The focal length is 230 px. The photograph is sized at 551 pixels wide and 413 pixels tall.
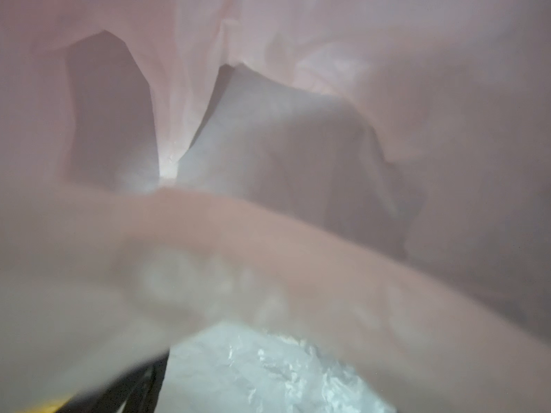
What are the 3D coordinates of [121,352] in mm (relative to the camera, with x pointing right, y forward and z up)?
(-102, 156, -91)

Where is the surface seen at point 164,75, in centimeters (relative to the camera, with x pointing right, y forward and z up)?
(-6.5, 13.3, 7.1)

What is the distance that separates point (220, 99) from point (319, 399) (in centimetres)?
15.1

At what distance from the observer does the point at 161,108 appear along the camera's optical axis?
5.35 inches

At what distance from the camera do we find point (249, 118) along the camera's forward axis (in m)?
0.12

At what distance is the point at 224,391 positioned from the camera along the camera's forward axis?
13.2cm

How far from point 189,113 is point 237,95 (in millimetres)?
31

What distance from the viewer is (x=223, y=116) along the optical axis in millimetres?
125

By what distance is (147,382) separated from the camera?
0.08 m

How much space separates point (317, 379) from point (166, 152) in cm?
14.0

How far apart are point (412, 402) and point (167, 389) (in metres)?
0.14

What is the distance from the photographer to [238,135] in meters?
0.12

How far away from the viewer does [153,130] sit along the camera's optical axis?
0.457 ft

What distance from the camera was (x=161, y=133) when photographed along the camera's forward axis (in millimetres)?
138

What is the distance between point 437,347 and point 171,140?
0.16 m

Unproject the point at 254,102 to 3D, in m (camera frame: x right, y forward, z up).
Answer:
(-0.011, 0.119, 0.050)

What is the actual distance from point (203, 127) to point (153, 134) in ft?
0.11

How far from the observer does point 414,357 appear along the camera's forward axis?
7.5 centimetres
